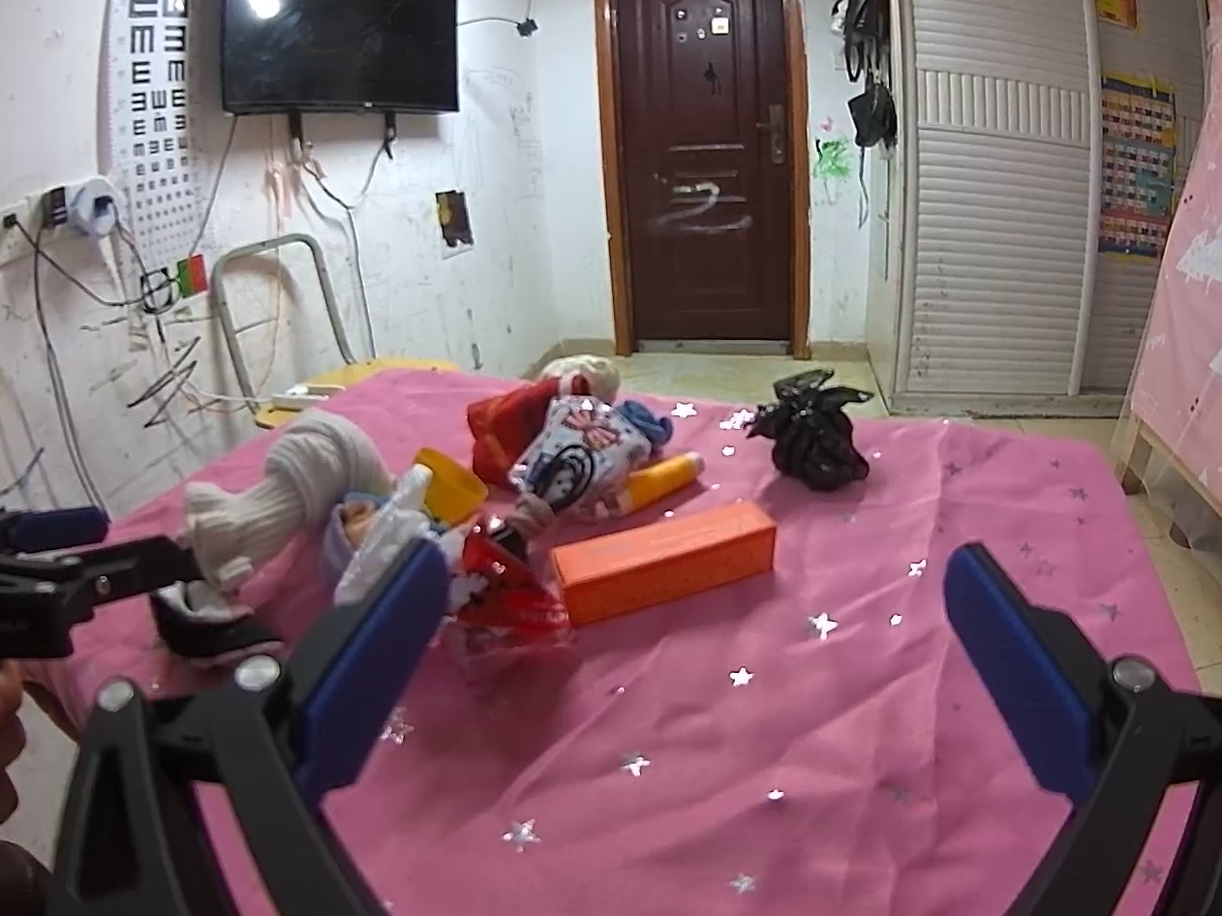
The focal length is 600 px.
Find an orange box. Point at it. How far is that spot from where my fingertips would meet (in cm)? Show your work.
Where the fingertips would meet: at (700, 550), depth ≈ 12.9 cm
Orange box: at (671, 560), depth ≈ 22.5 cm
Ahead = object depth − fingertip depth = 22.5 − 12.9 = 9.6 cm
Right of the fingertips ≈ -1.0 cm
Down from the fingertips ≈ 3.1 cm
Total distance = √(ahead² + right² + down²) = √(9.6² + (-1.0)² + 3.1²) = 10.1 cm
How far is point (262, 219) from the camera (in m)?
1.009
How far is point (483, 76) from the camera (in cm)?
193.1
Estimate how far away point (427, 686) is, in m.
0.181
